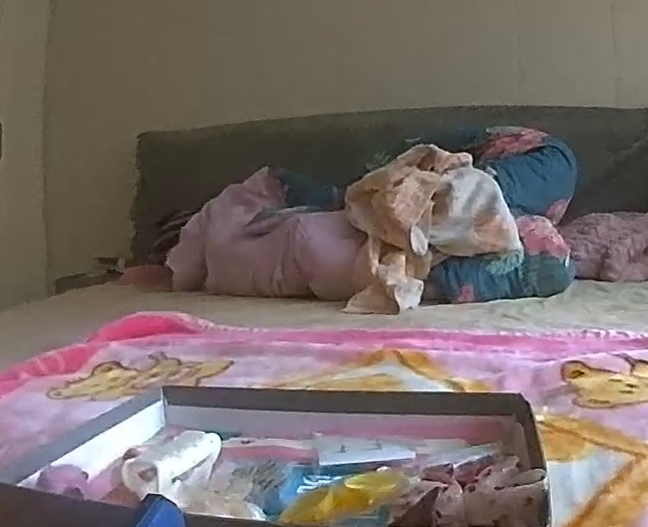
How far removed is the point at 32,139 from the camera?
114.65 inches

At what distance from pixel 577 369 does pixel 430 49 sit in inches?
79.36

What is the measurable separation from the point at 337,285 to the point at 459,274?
0.284 m

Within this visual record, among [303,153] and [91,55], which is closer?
[303,153]

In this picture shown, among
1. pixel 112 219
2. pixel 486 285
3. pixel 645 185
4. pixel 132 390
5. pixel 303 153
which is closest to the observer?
pixel 132 390

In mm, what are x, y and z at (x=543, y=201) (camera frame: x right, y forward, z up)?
(540, 1465, 163)

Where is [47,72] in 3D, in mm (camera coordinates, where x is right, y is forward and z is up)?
(-1506, 2964, 1034)

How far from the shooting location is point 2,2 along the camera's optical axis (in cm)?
259.3

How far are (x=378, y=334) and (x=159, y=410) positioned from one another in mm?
411

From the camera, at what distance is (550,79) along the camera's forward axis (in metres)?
2.227

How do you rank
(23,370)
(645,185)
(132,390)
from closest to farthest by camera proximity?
(132,390) < (23,370) < (645,185)

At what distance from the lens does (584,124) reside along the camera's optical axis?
206.4cm

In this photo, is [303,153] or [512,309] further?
[303,153]

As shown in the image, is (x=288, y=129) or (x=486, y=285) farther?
(x=288, y=129)

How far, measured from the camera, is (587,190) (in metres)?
1.956

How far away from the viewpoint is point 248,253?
162.4 cm

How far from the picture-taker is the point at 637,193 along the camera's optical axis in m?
1.904

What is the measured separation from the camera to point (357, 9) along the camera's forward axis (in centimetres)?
245.2

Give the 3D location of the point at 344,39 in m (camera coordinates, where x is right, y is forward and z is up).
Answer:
(0.060, 2.476, 0.940)

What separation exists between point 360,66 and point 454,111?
1.524 feet

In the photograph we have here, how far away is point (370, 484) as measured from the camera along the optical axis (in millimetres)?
303

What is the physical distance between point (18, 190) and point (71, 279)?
1.762 ft

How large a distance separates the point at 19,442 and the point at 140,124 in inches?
99.49
